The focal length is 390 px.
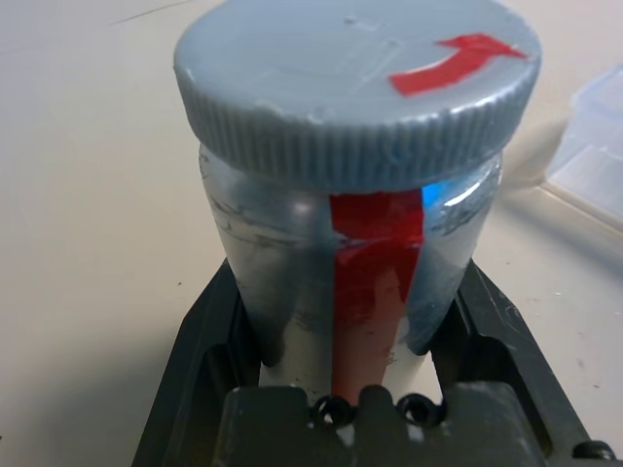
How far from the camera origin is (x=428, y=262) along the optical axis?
62 mm

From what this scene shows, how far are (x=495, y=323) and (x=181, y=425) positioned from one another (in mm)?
62

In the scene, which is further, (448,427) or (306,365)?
(306,365)

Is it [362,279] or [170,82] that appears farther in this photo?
[170,82]

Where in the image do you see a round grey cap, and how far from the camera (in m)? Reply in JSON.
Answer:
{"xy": [321, 88], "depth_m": 0.047}

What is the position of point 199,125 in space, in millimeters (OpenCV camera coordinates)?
(-16, -15, 53)

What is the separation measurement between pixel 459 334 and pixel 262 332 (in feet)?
0.14

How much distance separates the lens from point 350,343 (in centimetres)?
7.4

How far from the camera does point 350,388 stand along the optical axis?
87 mm

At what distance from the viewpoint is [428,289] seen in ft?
0.23

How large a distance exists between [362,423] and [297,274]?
25 millimetres

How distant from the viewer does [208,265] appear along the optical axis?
174 millimetres

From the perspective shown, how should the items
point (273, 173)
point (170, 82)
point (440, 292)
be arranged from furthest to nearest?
point (170, 82) → point (440, 292) → point (273, 173)

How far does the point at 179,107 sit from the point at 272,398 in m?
0.24

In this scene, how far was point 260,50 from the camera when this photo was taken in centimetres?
5.3

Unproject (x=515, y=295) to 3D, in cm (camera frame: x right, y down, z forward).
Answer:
(8.6, 2.5, 16.2)

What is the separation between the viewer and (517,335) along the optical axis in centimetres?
7.5

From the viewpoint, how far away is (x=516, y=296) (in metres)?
0.16

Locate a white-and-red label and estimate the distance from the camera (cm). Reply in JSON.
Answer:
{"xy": [369, 293], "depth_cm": 6.3}
